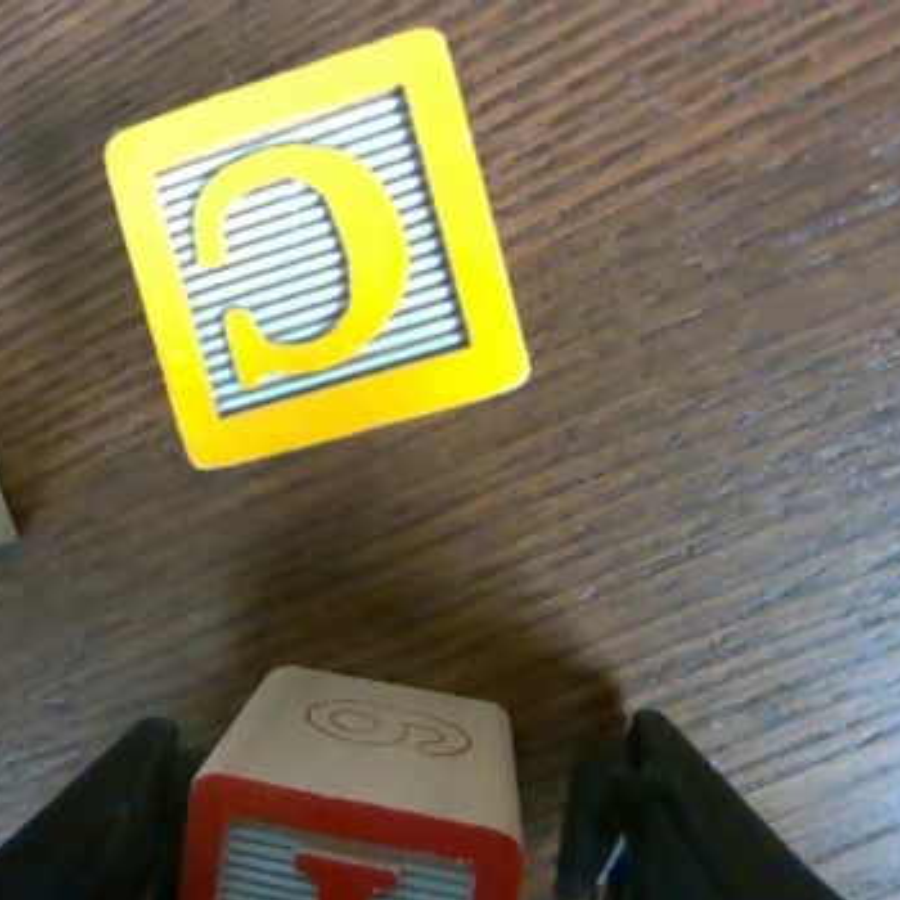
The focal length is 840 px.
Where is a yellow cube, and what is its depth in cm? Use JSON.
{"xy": [297, 191], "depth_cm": 6.9}
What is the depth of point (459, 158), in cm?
6.8
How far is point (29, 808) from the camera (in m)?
0.11
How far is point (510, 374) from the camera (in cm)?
7.0
